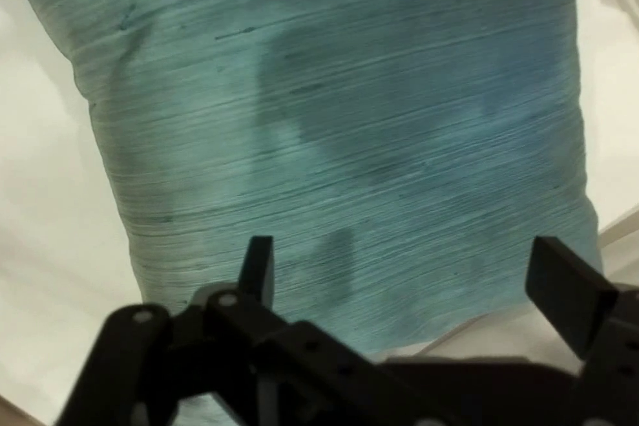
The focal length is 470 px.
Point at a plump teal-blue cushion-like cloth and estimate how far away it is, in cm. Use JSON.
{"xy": [336, 113], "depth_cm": 24.8}
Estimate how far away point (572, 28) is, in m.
0.297
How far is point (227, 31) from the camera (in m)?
0.231
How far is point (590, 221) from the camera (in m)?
0.348
